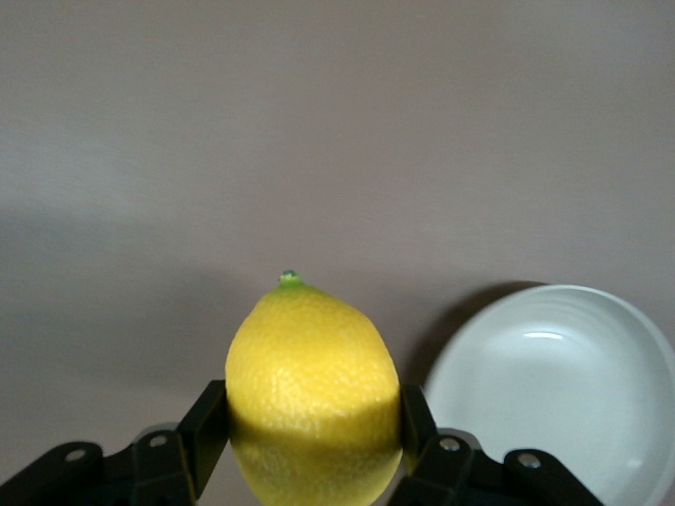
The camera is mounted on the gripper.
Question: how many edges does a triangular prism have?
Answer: nine edges

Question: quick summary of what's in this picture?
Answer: A black two-fingered gripper has a lemon between its jaws, with a round white dish to the right on a plain greyish surface.

Question: Point <237, 124> is how far from the camera (millimeters)?
Answer: Approximately 256 mm.

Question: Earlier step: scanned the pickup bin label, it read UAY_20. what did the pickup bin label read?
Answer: The pickup bin label read UAY_20.

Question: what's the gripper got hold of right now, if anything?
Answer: a yellow lemon

Question: So how far away from us is point <576, 166> in this picture (millimeters)?
Answer: Approximately 287 mm.

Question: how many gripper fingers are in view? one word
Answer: Two

Question: dist the lemon located at <312, 391> to point <656, 220> (millimeters)?
Answer: Approximately 302 mm.

